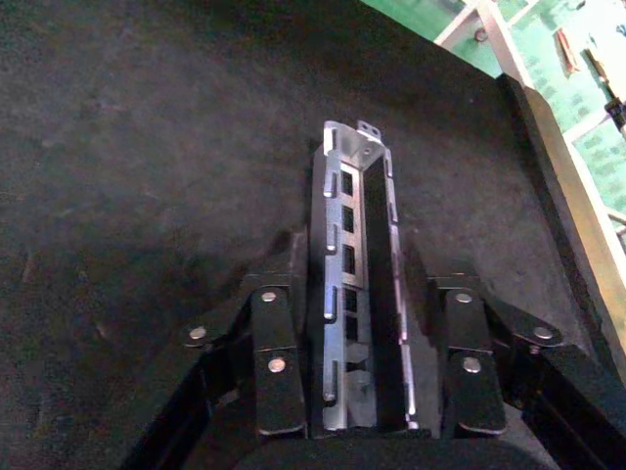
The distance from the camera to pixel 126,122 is 14.8 centimetres.
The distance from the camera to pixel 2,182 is 12.1 centimetres.
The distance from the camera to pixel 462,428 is 8.0 centimetres.
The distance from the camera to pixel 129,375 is 11.8 centimetres.
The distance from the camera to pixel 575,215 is 31.4 centimetres.
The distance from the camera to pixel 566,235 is 29.1 centimetres.
